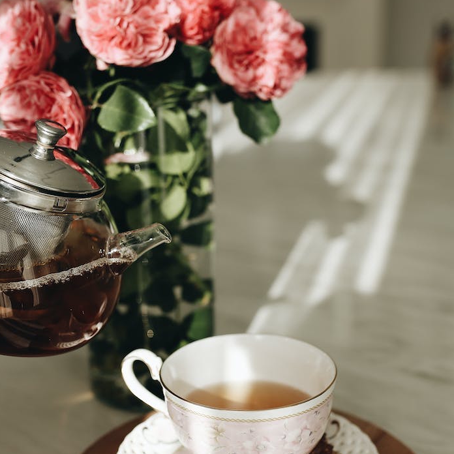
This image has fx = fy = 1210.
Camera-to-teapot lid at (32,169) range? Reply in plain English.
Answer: The depth is 661 mm.
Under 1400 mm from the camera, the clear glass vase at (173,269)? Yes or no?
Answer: Yes
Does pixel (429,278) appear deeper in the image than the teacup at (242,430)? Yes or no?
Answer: Yes
